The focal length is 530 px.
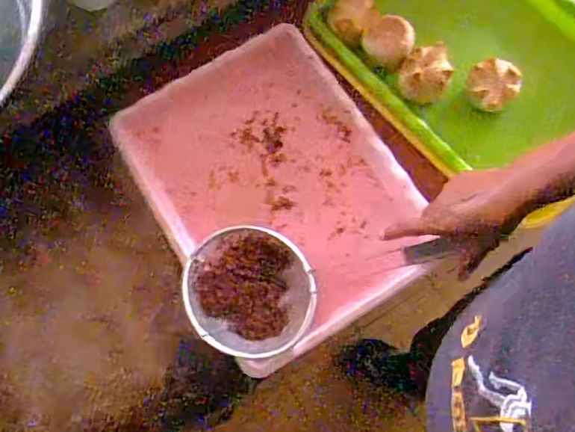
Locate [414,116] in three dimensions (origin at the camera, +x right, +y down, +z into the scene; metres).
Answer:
(0.153, -0.120, 0.637)

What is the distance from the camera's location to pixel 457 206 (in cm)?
52.3

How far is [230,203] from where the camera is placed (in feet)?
2.141

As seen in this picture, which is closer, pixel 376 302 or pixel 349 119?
pixel 376 302

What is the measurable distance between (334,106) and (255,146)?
0.112 meters

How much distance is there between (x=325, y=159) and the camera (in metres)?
0.659

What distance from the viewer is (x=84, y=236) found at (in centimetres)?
63.5

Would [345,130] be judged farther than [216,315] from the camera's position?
Yes

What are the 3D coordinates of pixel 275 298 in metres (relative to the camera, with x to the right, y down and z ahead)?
(-0.014, 0.094, 0.596)

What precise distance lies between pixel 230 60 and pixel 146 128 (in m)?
0.144

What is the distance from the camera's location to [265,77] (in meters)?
0.683

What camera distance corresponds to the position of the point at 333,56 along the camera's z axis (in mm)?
669

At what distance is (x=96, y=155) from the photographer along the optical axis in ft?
2.081

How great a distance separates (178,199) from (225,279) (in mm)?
126

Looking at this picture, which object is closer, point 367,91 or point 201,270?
point 201,270

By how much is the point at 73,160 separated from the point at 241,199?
0.669 ft

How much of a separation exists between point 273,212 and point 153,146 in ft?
0.573

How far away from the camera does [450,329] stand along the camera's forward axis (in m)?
0.575

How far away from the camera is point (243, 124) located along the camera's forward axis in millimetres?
678

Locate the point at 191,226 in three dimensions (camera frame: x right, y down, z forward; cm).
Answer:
(-11.6, 1.2, 63.5)

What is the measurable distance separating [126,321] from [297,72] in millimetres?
377
